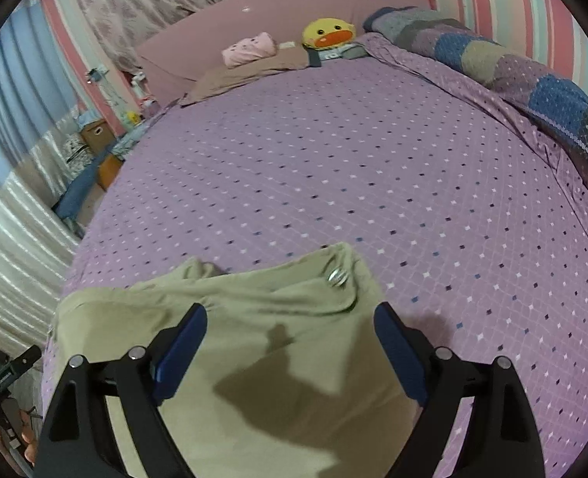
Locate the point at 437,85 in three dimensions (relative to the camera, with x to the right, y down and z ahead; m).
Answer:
(0.466, -0.496, 0.553)

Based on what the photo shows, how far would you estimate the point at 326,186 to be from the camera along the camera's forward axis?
407 mm

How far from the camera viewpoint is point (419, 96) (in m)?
0.539

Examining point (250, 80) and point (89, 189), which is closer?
point (250, 80)

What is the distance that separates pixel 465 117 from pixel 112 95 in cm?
222.9

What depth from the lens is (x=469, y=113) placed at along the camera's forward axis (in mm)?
440

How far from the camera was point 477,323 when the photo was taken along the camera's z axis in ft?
0.708

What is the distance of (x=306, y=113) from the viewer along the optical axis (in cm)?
60.0

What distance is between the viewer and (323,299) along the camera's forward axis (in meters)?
0.236

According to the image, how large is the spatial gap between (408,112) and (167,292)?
64.2cm

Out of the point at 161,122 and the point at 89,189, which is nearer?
the point at 161,122

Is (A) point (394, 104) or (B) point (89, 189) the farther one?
(B) point (89, 189)

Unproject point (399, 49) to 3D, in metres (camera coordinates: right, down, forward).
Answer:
(0.466, -0.826, 0.725)

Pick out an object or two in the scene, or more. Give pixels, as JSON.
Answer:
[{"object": "metal snap", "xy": [337, 277]}]

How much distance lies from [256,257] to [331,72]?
0.877 m

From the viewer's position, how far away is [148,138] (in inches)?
35.67

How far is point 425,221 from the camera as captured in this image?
319 millimetres

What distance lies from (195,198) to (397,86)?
69.3 cm
